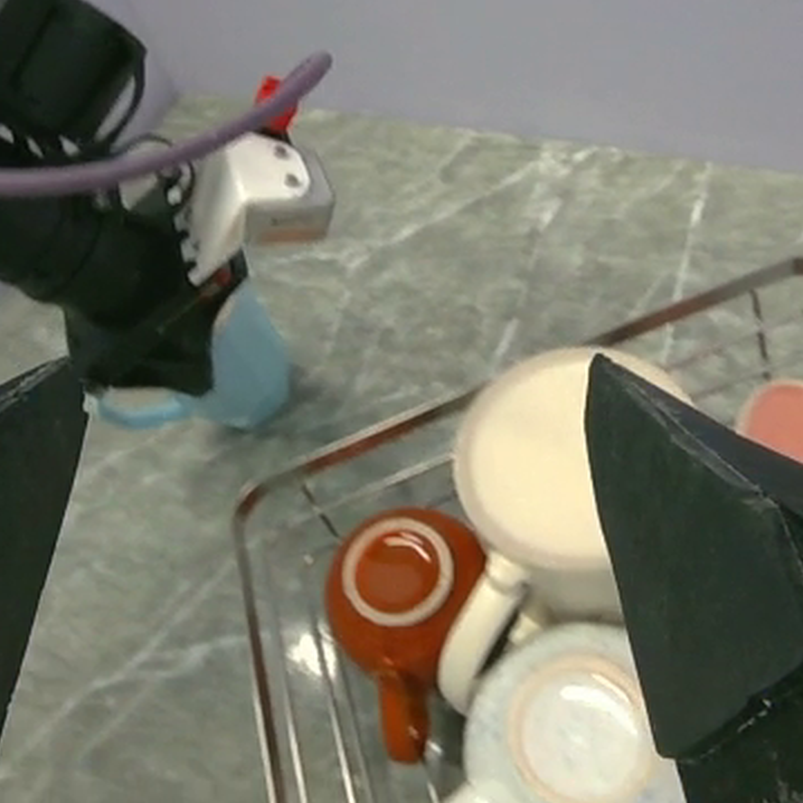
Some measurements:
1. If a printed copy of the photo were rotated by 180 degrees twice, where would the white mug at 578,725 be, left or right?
Right
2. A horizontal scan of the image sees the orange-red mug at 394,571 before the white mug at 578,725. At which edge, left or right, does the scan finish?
Right
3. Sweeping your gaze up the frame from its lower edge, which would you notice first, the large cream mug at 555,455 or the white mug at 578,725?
The white mug
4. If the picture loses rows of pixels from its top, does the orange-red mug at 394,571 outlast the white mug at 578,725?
No
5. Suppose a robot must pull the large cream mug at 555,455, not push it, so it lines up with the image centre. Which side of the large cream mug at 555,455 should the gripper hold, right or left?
Left
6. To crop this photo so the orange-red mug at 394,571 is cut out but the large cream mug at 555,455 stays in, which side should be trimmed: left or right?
Left
